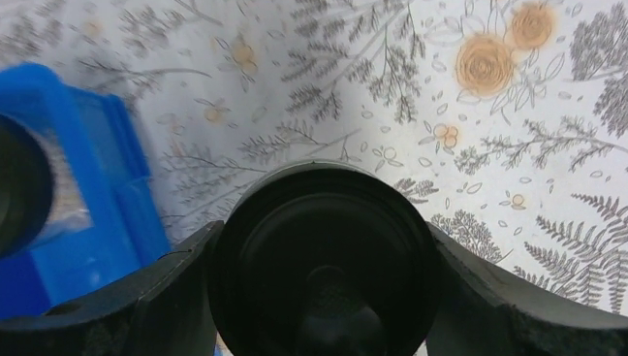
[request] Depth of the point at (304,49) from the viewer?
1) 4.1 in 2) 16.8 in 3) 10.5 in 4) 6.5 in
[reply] 3
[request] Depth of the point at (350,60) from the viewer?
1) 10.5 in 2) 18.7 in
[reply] 1
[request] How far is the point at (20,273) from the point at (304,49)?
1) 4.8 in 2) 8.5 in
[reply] 2
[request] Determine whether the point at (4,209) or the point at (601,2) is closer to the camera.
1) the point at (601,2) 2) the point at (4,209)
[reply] 2
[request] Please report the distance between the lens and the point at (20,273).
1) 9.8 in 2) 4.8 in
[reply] 1
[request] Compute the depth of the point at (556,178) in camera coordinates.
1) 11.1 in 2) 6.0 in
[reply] 1
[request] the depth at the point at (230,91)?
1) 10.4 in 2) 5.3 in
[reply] 1
